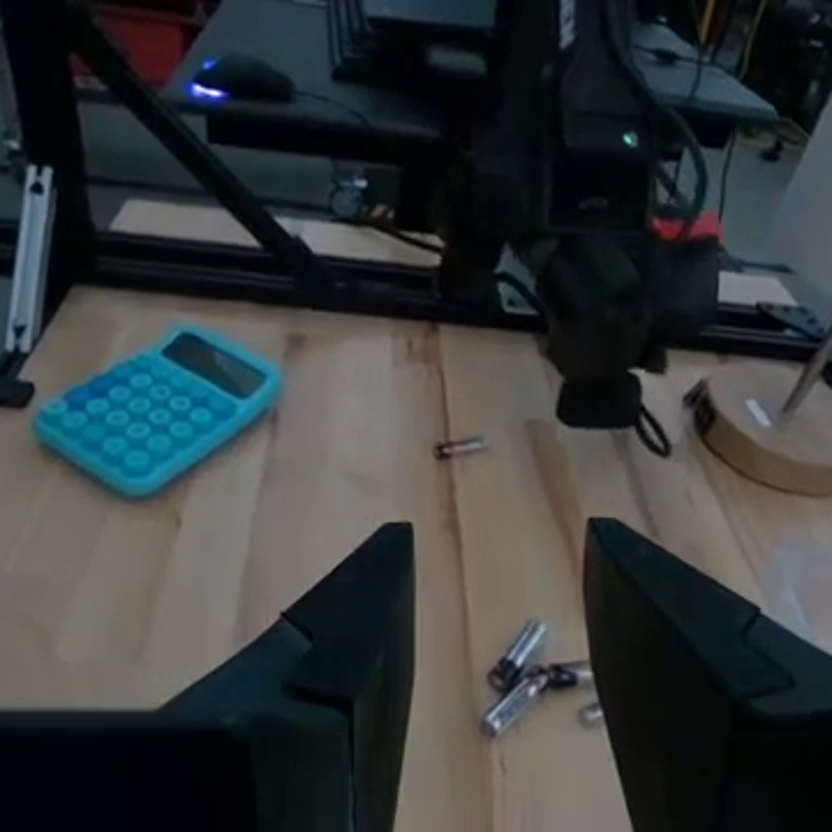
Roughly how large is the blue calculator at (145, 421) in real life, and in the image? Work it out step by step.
Actual size: about 15.6 cm
Edges: (74, 463), (256, 356)
Size in the image = sqrt((256 - 74)^2 + (463 - 356)^2) = 211 px
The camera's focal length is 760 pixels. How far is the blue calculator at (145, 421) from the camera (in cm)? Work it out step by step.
Depth = focal length * actual size / size in the image = 760 * 15.6 / 211 = 56.2 cm
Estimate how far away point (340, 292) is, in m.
0.698
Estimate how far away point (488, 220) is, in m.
0.645
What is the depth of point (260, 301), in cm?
69.6
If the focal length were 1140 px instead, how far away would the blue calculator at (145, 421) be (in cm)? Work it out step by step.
Depth = focal length * actual size / size in the image = 1140 * 15.6 / 211 = 84.3 cm
